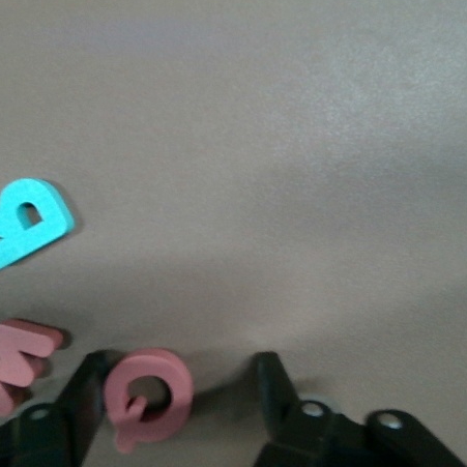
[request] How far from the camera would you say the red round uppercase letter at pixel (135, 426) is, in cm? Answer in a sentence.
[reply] From where the picture was taken, the red round uppercase letter at pixel (135, 426) is about 14.5 centimetres away.
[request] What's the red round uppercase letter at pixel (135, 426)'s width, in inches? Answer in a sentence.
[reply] To grasp the red round uppercase letter at pixel (135, 426), the gripper must open about 1.3 inches.
